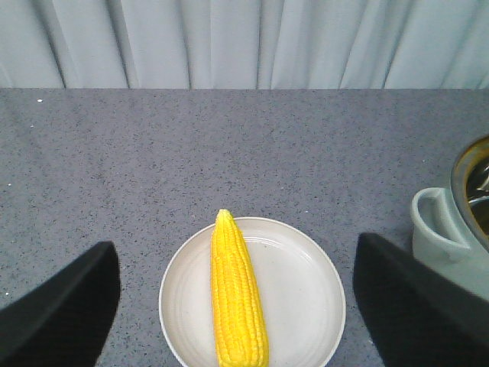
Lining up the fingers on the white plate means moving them 76mm right and 209mm down.
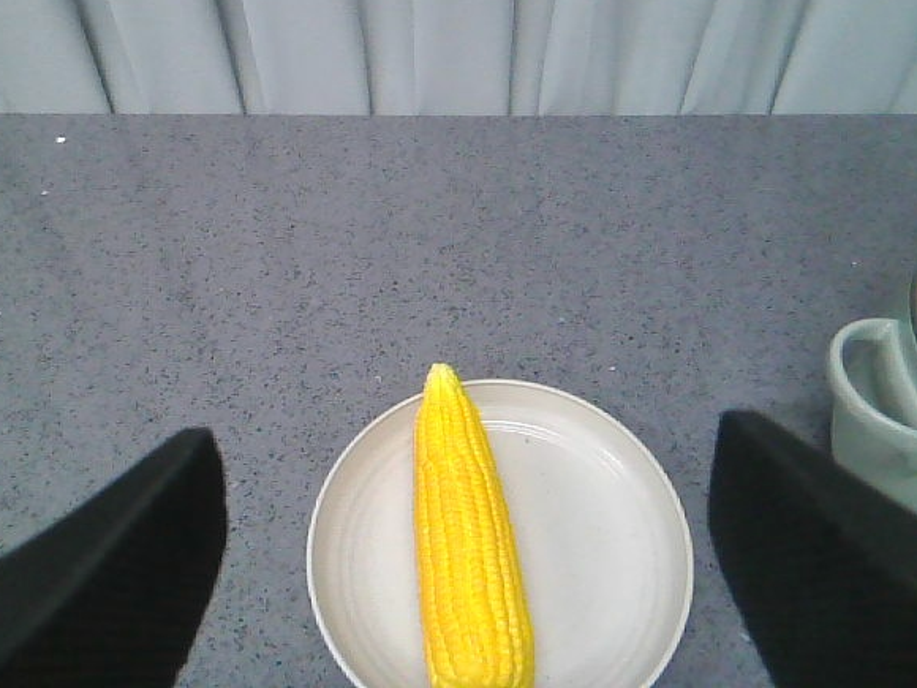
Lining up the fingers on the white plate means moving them 75mm right and 208mm down.
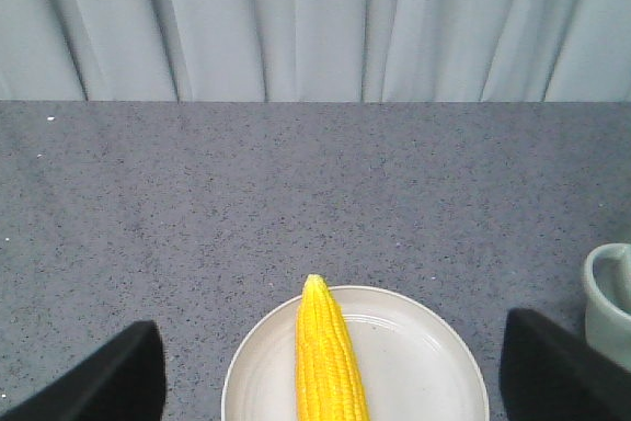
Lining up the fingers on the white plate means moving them 75mm right and 207mm down.
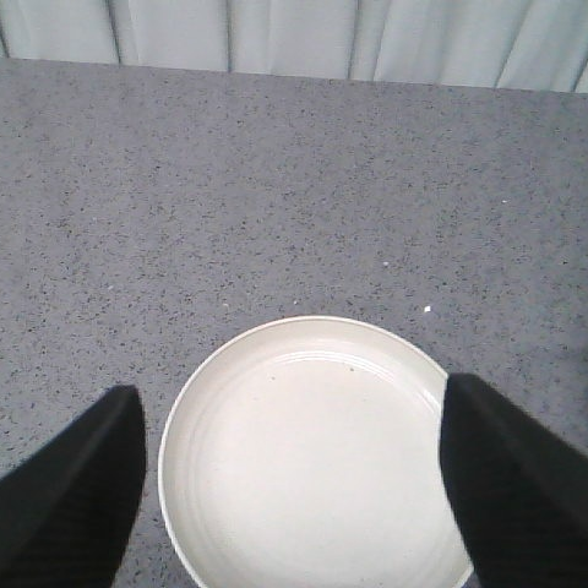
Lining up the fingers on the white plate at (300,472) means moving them 8mm right and 181mm down.
